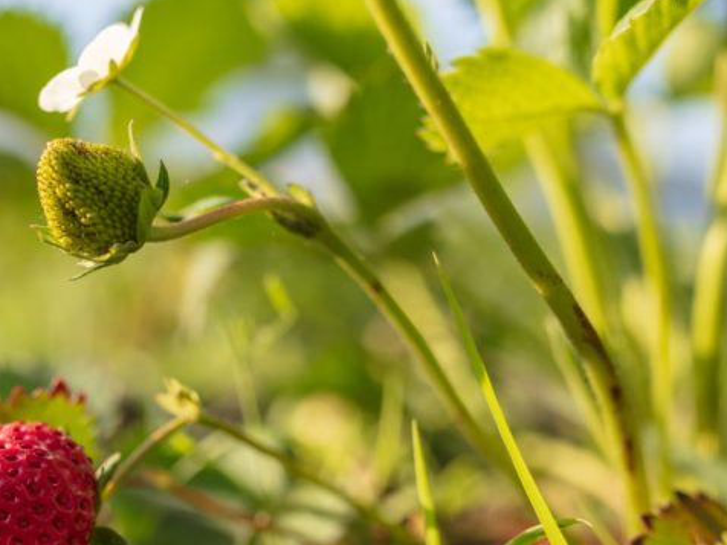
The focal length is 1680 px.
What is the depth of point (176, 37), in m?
0.373
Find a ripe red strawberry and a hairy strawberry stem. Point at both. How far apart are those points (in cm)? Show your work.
Ripe red strawberry: at (8, 510), depth ≈ 22.2 cm
Hairy strawberry stem: at (341, 255), depth ≈ 22.1 cm
Gap across the image ≈ 5.5 cm
Depth gap = 22.2 − 22.1 = 0.1 cm
Straight-line distance = √(gap across the image² + depth gap²) = √(5.5² + 0.1²) = 5.5 cm
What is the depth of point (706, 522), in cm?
23.6
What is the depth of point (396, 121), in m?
0.315
